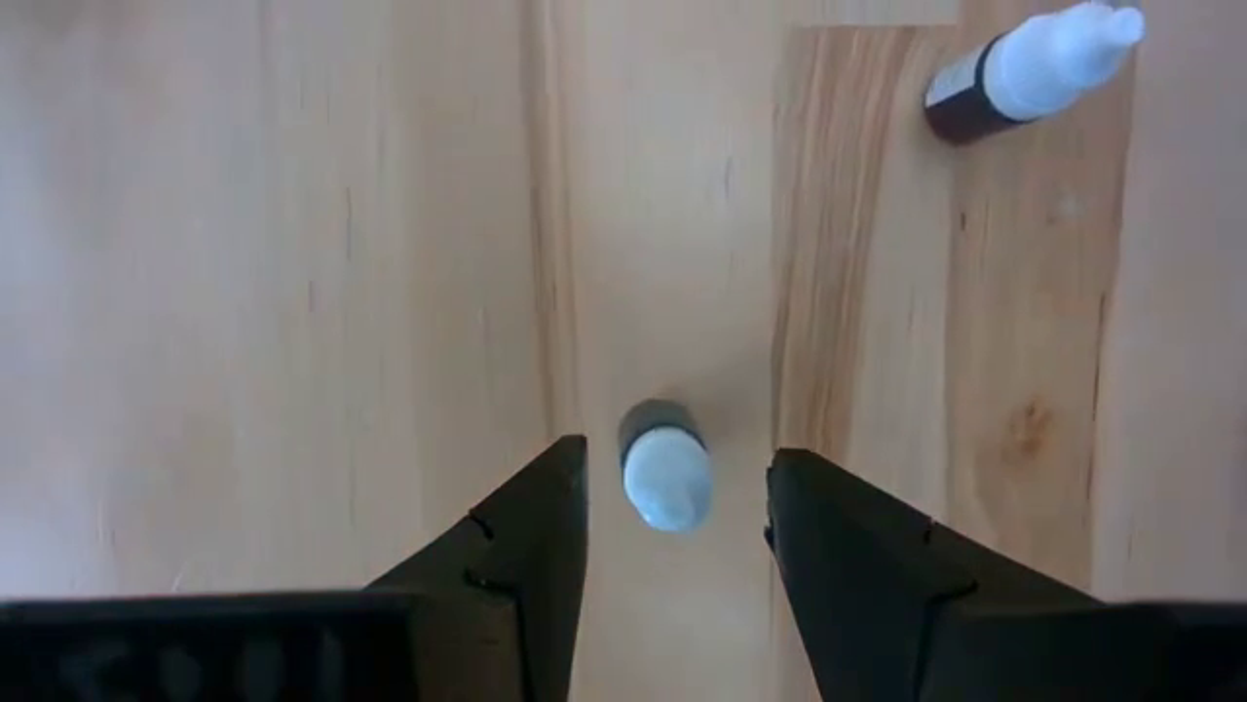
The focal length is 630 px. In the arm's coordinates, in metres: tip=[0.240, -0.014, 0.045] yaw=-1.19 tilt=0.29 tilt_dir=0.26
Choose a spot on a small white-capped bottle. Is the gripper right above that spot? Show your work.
Small white-capped bottle: at (1023, 77)
Where the gripper would land: (665, 425)
Error right in the picture ≈ 0.065 m
Error up in the picture ≈ 0.070 m
Picture right, in the arm's axes = (cos(yaw), sin(yaw)) = (cos(-1.19), sin(-1.19)) = (0.372, -0.928)
Picture up, in the arm's axes = (-sin(yaw), cos(yaw)) = (0.928, 0.372)
Move = error right × picture right + error up × picture up = 0.065 × (0.372, -0.928) + 0.070 × (0.928, 0.372) = (0.089, -0.034) m
Target = tip + move = (0.240, -0.014) + (0.089, -0.034) = (0.329, -0.048) m
Length of the move = √(0.089² + (-0.034)²) = 0.095 m
Lined up (within 0.02 m)? 0.095 ≥ 0.02, so no
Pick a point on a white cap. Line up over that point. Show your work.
White cap: at (1058, 57)
Where the gripper would land: (665, 425)
Error right in the picture ≈ 0.066 m
Error up in the picture ≈ 0.071 m
Picture right, in the arm's axes = (cos(yaw), sin(yaw)) = (cos(-1.19), sin(-1.19)) = (0.372, -0.928)
Picture up, in the arm's axes = (-sin(yaw), cos(yaw)) = (0.928, 0.372)
Move = error right × picture right + error up × picture up = 0.066 × (0.372, -0.928) + 0.071 × (0.928, 0.372) = (0.090, -0.035) m
Target = tip + move = (0.240, -0.014) + (0.090, -0.035) = (0.330, -0.049) m
Length of the move = √(0.090² + (-0.035)²) = 0.097 m
Already lined up (within 0.02 m)? 0.097 ≥ 0.02, so no
